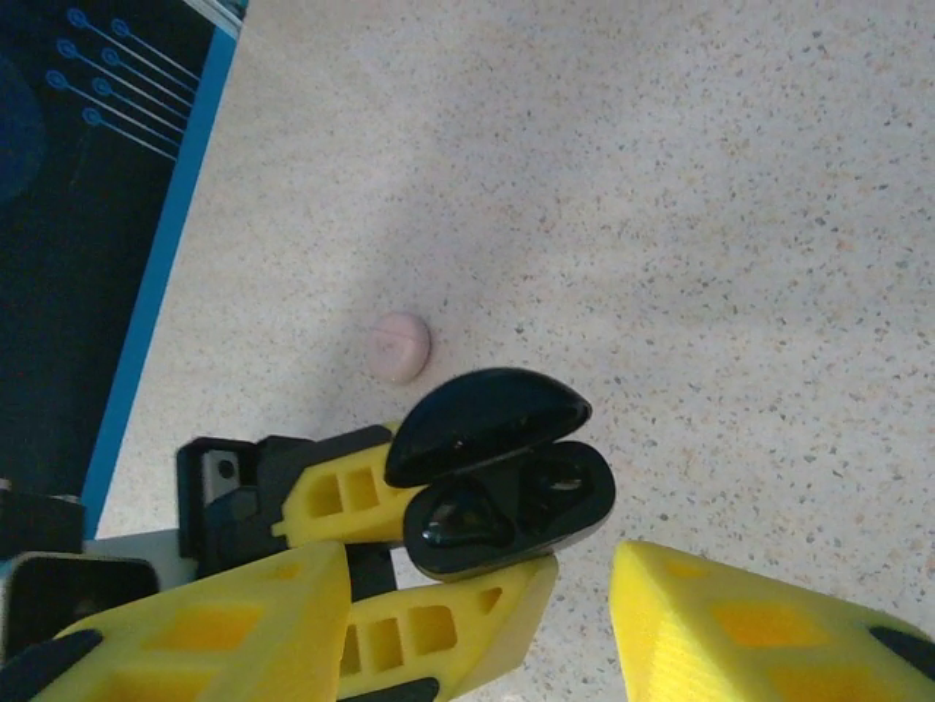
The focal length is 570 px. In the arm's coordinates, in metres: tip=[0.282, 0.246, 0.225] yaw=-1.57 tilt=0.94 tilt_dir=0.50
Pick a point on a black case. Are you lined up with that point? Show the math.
Black case: pixel (512, 497)
Spot straight below the gripper: (732, 556)
Gap right in the image ≈ -0.010 m
Gap up in the image ≈ 0.014 m
Image right, in the arm's axes = (cos(yaw), sin(yaw)) = (cos(-1.57), sin(-1.57)) = (0.001, -1.000)
Image up, in the arm's axes = (-sin(yaw), cos(yaw)) = (1.000, 0.001)
Move = gap right · image right + gap up · image up = -0.010 · (0.001, -1.000) + 0.014 · (1.000, 0.001) = (0.014, 0.010) m
Target = tip + move = (0.282, 0.246) + (0.014, 0.010) = (0.296, 0.256) m
Length of the move = √(0.014² + 0.010²) = 0.017 m
Lined up (within 0.02 m)? 0.017 < 0.02, so yes
